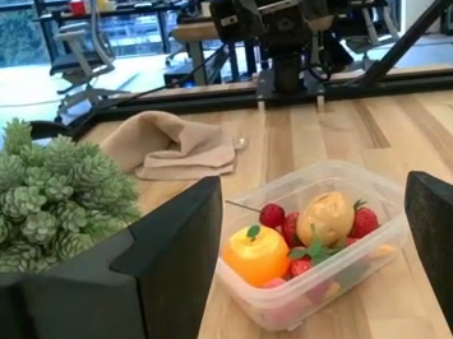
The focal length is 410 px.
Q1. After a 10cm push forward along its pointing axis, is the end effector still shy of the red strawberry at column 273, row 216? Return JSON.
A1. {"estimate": true}

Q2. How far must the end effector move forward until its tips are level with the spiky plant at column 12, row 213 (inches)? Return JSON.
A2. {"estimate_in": 5.2}

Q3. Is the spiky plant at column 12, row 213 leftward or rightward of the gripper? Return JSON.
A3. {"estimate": "left"}

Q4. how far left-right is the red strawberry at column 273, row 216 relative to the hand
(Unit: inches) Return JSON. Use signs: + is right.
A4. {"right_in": -0.4}

